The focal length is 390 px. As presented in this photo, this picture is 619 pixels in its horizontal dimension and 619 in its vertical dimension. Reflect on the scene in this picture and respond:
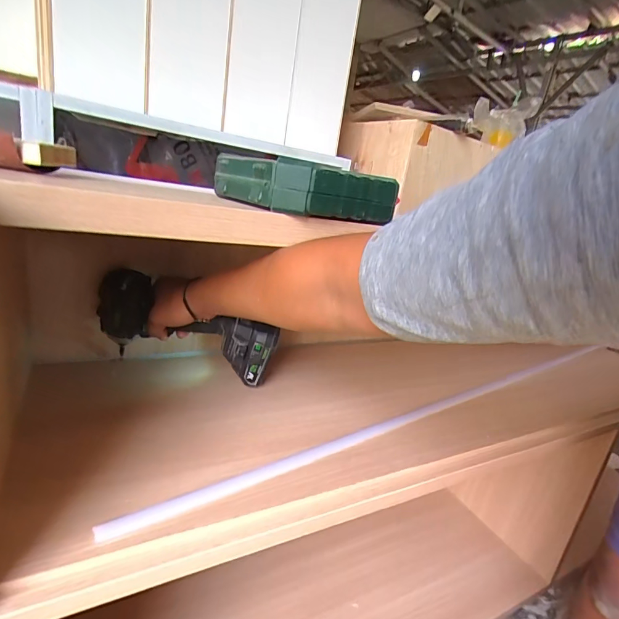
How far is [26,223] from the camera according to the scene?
0.859 ft

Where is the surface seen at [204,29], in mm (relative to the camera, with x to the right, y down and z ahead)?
(-237, -635, 889)

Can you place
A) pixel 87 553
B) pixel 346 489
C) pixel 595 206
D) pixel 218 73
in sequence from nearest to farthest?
pixel 595 206 → pixel 87 553 → pixel 346 489 → pixel 218 73

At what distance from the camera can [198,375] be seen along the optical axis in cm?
59.5

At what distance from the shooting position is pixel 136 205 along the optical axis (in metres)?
0.29

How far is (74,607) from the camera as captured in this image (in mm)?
289

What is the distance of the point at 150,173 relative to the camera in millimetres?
661

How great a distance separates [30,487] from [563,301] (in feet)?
1.45

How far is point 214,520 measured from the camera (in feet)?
1.16

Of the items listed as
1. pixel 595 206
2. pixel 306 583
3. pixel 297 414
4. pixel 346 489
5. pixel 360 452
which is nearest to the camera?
pixel 595 206

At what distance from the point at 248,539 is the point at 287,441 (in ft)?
0.45

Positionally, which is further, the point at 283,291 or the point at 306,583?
the point at 306,583

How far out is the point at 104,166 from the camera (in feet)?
2.12

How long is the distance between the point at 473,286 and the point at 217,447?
1.145ft

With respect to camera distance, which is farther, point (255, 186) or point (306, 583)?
point (306, 583)

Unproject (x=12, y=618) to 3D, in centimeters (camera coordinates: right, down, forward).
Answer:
(-20.4, 21.2, 26.9)

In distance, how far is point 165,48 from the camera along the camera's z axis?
1029mm

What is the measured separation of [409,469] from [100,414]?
1.242 feet

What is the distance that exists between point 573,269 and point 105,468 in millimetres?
434

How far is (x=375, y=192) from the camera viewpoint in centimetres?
37.7

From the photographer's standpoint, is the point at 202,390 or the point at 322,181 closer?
the point at 322,181

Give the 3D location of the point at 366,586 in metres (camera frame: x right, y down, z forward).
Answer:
(0.106, 0.514, 0.729)

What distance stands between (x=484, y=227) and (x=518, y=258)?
0.03 metres
